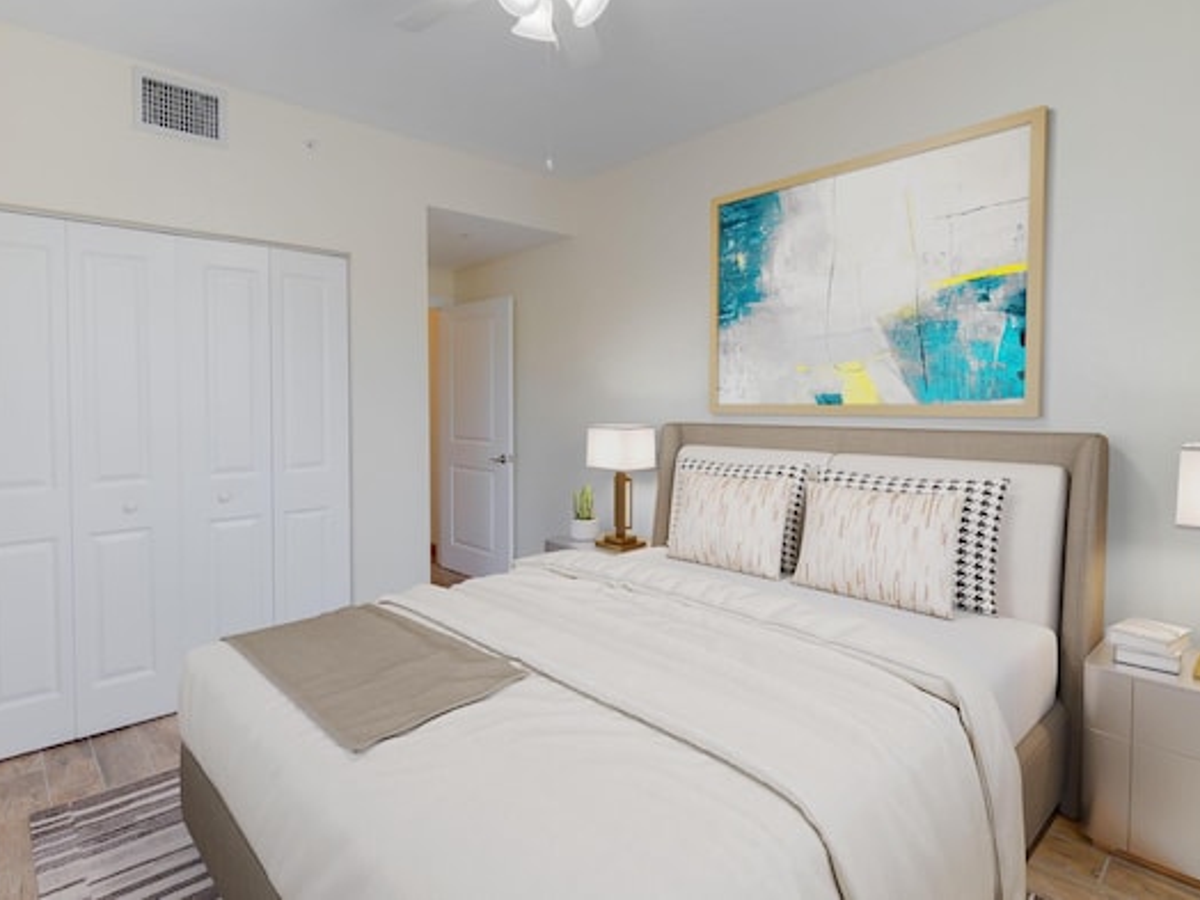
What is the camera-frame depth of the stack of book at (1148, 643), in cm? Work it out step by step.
Edge pixels: (1106, 635), (1184, 653)
True span parallel to the image plane ≈ 22.9 cm
Span in the image = √((1184 - 1106)² + (653 - 635)²) = 80 px
Focal length ≈ 670 px
Depth = focal length × true span / span in the image = 670 × 22.9 / 80 = 191.8 cm
